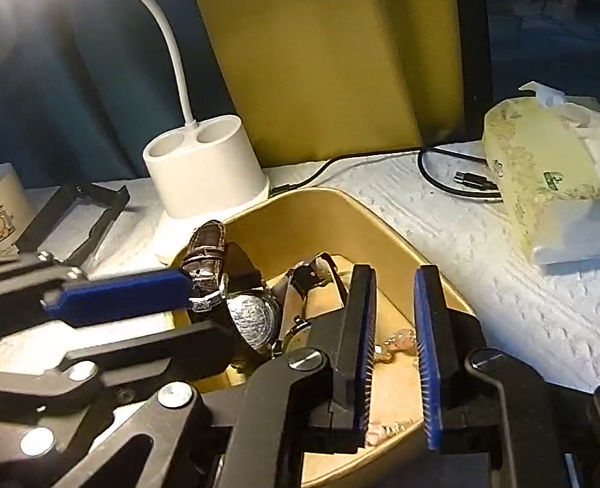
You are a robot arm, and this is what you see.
How much larger is the depth of pixel [115, 248] than that of pixel [598, 152]? Measure in centimetres.

Approximately 18.4 centimetres.

How much larger is the depth of pixel [269, 102] than that of the tray at [327, 198]? Measure in centimetres.

Approximately 10.9 centimetres.

How much larger is the depth of pixel [354, 70] than that of pixel [385, 256]? Measure in centimetres.

Approximately 9.3 centimetres.

